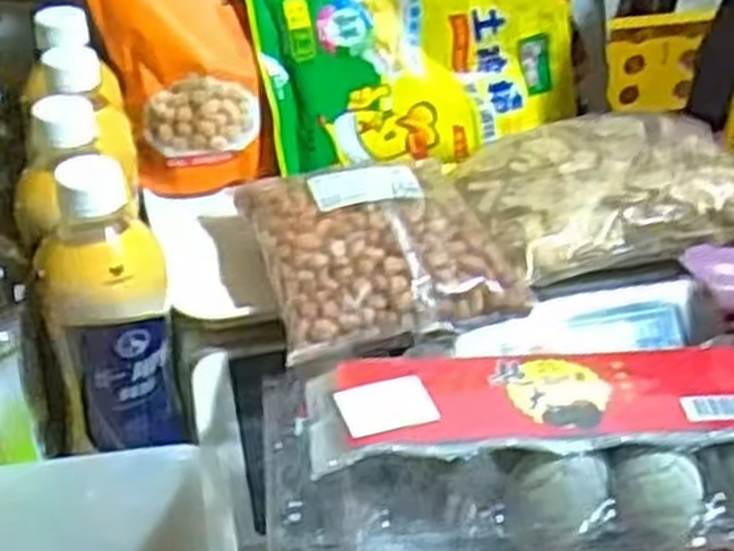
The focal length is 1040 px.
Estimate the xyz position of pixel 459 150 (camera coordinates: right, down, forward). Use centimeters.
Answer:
(6.1, -8.3, 69.9)

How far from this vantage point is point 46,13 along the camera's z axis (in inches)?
25.68

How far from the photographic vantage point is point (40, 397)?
0.557 metres

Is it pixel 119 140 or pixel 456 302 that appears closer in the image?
pixel 456 302

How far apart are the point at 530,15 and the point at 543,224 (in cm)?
18.1

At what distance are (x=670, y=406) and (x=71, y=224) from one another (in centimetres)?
28.9

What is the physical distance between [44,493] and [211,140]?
0.251 m

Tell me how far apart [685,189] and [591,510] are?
0.242 meters

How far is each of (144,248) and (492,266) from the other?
0.184 m

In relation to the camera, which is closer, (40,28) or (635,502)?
(635,502)

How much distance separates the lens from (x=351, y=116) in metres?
0.680

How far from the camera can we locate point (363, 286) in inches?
21.04

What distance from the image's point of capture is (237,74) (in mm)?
671

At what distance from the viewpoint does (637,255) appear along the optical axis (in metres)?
0.618

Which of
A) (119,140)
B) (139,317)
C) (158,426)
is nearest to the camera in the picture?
(139,317)

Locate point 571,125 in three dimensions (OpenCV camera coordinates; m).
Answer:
(0.137, -0.100, 0.709)

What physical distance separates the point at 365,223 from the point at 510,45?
0.219 metres

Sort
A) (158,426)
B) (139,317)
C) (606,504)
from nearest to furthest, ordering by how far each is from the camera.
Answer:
(606,504) < (139,317) < (158,426)

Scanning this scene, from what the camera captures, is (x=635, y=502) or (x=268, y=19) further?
(x=268, y=19)

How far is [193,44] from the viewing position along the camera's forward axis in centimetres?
66.6

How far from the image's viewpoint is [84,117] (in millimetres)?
545

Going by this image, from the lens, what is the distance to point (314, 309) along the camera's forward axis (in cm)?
53.0

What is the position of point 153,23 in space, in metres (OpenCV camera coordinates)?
(-0.136, -0.160, 0.663)
